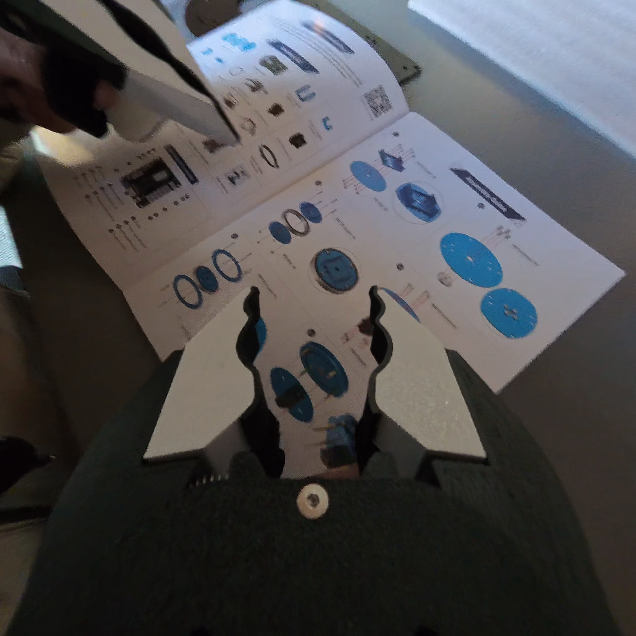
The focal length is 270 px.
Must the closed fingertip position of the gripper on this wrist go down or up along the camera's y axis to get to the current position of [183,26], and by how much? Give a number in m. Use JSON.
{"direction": "up", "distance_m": 0.306}

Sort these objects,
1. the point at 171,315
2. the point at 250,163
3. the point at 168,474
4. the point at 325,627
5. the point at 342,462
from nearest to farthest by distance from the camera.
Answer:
1. the point at 325,627
2. the point at 168,474
3. the point at 342,462
4. the point at 171,315
5. the point at 250,163

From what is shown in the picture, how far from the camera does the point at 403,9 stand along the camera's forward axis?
0.291 meters

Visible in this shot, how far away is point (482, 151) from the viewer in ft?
0.740

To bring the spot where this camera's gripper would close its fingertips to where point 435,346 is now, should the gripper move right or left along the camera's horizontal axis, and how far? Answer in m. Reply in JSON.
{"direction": "right", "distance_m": 0.042}

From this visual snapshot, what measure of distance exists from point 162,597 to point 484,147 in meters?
0.311

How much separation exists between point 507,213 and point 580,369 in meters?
0.120

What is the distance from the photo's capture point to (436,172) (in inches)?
8.66

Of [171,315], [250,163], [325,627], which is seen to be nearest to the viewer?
[325,627]

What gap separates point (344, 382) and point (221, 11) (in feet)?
1.405

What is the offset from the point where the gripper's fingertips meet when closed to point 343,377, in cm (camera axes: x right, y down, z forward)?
(1.7, 5.3, 1.7)

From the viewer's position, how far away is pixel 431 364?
8.6 centimetres

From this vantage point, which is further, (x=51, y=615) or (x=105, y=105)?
(x=105, y=105)

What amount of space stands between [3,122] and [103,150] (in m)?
0.054

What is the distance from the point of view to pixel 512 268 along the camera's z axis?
190 millimetres

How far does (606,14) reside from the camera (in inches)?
10.72

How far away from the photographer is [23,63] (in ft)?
0.470

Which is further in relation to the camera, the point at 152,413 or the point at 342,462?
the point at 342,462

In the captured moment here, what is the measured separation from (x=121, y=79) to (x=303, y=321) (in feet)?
0.533

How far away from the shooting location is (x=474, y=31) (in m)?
0.270

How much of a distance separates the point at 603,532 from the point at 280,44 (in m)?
0.416

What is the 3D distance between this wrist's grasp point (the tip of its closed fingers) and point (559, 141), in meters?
0.257

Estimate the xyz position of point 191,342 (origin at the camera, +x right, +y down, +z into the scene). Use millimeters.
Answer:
(-45, 9, 95)

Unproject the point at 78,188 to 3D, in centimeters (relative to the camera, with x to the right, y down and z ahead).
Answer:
(-18.0, -9.8, 20.1)

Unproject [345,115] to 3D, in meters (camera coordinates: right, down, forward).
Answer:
(0.024, -0.178, 0.234)

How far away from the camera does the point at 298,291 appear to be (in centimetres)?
19.0

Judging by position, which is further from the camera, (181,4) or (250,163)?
(181,4)
